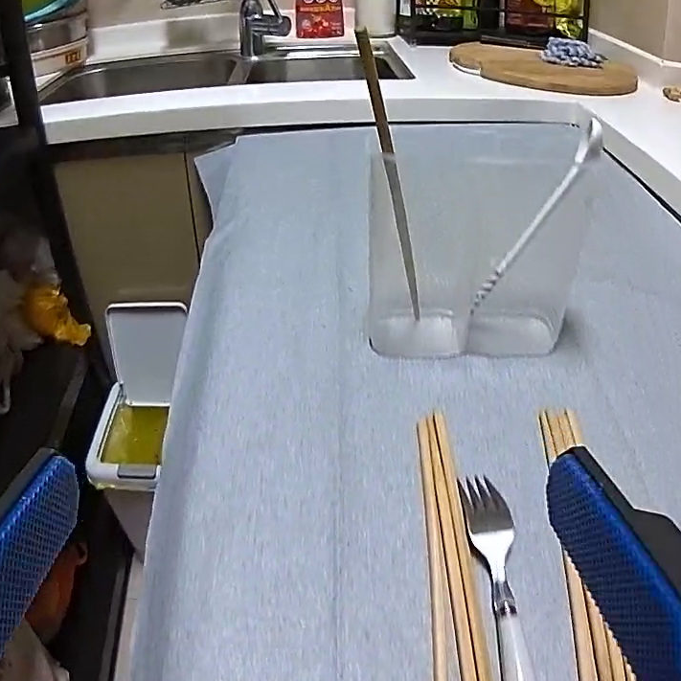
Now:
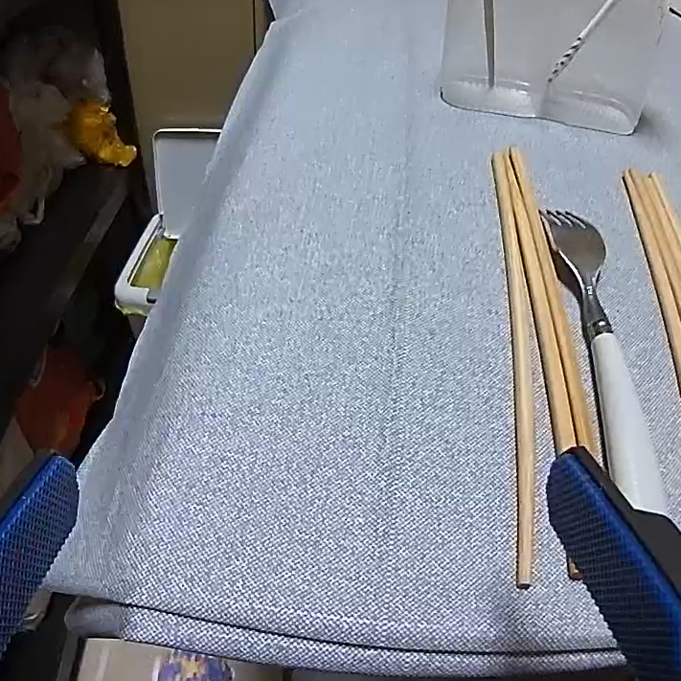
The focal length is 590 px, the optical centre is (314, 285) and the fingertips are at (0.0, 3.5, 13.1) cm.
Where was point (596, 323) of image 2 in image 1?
[502, 603]
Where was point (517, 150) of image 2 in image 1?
[440, 414]
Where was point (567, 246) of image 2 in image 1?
[482, 524]
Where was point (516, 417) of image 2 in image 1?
out of view
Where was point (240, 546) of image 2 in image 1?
out of view
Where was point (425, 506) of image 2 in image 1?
out of view
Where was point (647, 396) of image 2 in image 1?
[546, 657]
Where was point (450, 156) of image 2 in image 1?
[380, 427]
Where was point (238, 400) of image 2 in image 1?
out of view
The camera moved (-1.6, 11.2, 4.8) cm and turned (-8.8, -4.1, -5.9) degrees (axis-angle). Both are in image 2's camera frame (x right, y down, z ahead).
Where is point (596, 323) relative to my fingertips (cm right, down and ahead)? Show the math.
In image 1: (502, 603)
Lens distortion: too large to triangulate
Estimated depth ≈ 21.4 cm
Right of the camera ≈ 11.1 cm
Down from the camera ≈ 1.5 cm
Offset = (right, down, depth) - fingertips = (11.1, 1.5, 21.4) - (0.0, 3.5, 13.1) = (11.1, -2.0, 8.3) cm
Between the fingers? no
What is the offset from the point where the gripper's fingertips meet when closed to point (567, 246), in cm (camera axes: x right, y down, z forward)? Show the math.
In image 1: (482, 524)
Lens distortion: too large to triangulate
Estimated depth ≈ 24.6 cm
Right of the camera ≈ 11.3 cm
Down from the camera ≈ -1.7 cm
Offset = (right, down, depth) - fingertips = (11.3, -1.7, 24.6) - (0.0, 3.5, 13.1) = (11.3, -5.2, 11.5) cm
Between the fingers? no
